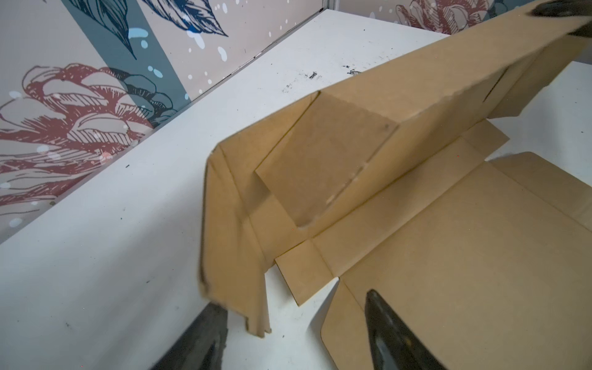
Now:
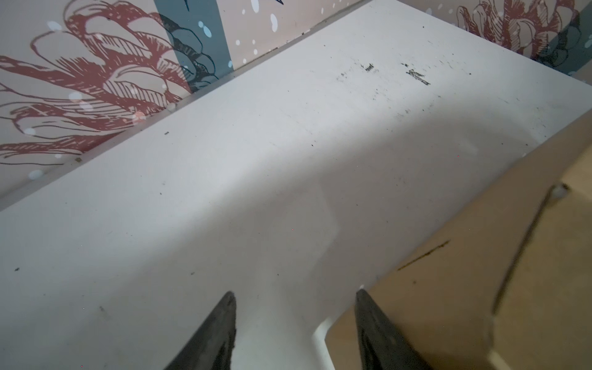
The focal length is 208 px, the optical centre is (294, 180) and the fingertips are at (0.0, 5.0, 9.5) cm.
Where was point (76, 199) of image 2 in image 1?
[48, 235]
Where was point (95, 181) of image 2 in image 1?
[66, 218]
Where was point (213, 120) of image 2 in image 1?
[169, 147]
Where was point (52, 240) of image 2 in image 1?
[27, 273]
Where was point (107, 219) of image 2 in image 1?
[74, 247]
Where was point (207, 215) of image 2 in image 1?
[162, 229]
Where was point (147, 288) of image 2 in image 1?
[109, 299]
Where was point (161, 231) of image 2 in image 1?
[122, 249]
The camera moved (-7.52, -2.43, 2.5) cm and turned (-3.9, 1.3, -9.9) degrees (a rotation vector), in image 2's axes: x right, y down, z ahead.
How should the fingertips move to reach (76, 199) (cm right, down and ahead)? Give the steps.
Match in image 1: (48, 235)
Lens distortion: small
Without the rotation = (48, 235) rotated by (3.9, -1.3, 9.9) degrees = (34, 177)
Shift in x = 34 - 76 = -42 px
Pixels from centre = 34 - 294 = -260 px
Depth = (focal length × move right - pixels from centre × move ahead) / shift = (208 × (-7.52) - (-260) × 2.5) / (-42) = (-1564.16 - (-650)) / (-42) = -914.16 / (-42) = 21.8 cm
Right of the camera ≈ -22.9 cm
Down from the camera ≈ 1.8 cm
Offset = (right, down, depth) - fingertips = (-22.9, 1.8, 21.8) - (0.0, 5.0, 9.5) = (-22.9, -3.2, 12.3) cm
Is that point where the fingertips would close? no
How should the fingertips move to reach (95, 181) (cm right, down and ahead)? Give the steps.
Match in image 1: (66, 218)
Lens distortion: small
Without the rotation = (66, 218) rotated by (3.9, -1.3, 9.9) degrees = (54, 164)
Shift in x = 54 - 95 = -41 px
Pixels from centre = 54 - 294 = -240 px
Depth = (focal length × move right - pixels from centre × move ahead) / shift = (208 × (-7.52) - (-240) × 2.5) / (-41) = (-1564.16 - (-600)) / (-41) = -964.16 / (-41) = 23.5 cm
Right of the camera = (x - centre x) × depth / focal length = (95 - 294) × 23.5 / 208 = -22.5 cm
Down from the camera = (y - centre y) × depth / focal length = (181 - 180) × 23.5 / 208 = 0.1 cm
Offset = (right, down, depth) - fingertips = (-22.5, 0.1, 23.5) - (0.0, 5.0, 9.5) = (-22.5, -4.9, 14.0) cm
Is that point where the fingertips would close? no
